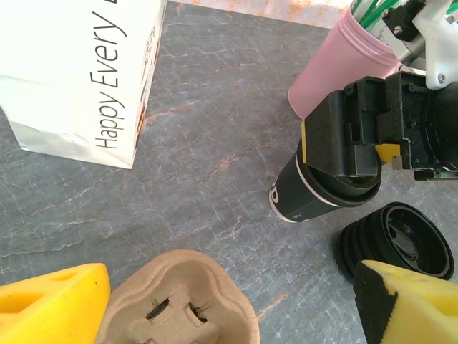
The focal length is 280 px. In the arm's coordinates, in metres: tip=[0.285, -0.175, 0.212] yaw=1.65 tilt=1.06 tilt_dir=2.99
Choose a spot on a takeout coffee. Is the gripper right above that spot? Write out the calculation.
Takeout coffee: pixel (309, 195)
Going straight down, the gripper lands at: (154, 318)
Offset right in the image ≈ 0.127 m
Offset up in the image ≈ 0.107 m
Image right, in the arm's axes = (cos(yaw), sin(yaw)) = (cos(1.65), sin(1.65)) = (-0.079, 0.997)
Image up, in the arm's axes = (-sin(yaw), cos(yaw)) = (-0.997, -0.079)
Move = offset right × image right + offset up × image up = 0.127 × (-0.079, 0.997) + 0.107 × (-0.997, -0.079) = (-0.117, 0.118) m
Goal = tip + move = (0.285, -0.175) + (-0.117, 0.118) = (0.168, -0.057) m
Length of the move = √((-0.117)² + 0.118²) = 0.166 m
Lined up (within 0.02 m)? 0.166 ≥ 0.02, so no
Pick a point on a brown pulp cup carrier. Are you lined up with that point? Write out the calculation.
Brown pulp cup carrier: pixel (179, 301)
Going straight down, the gripper lands at: (154, 318)
Offset right in the image ≈ 0.019 m
Offset up in the image ≈ 0.015 m
Image right, in the arm's axes = (cos(yaw), sin(yaw)) = (cos(1.65), sin(1.65)) = (-0.079, 0.997)
Image up, in the arm's axes = (-sin(yaw), cos(yaw)) = (-0.997, -0.079)
Move = offset right × image right + offset up × image up = 0.019 × (-0.079, 0.997) + 0.015 × (-0.997, -0.079) = (-0.016, 0.018) m
Goal = tip + move = (0.285, -0.175) + (-0.016, 0.018) = (0.269, -0.157) m
Length of the move = √((-0.016)² + 0.018²) = 0.024 m
Lined up (within 0.02 m)? 0.024 ≥ 0.02, so no
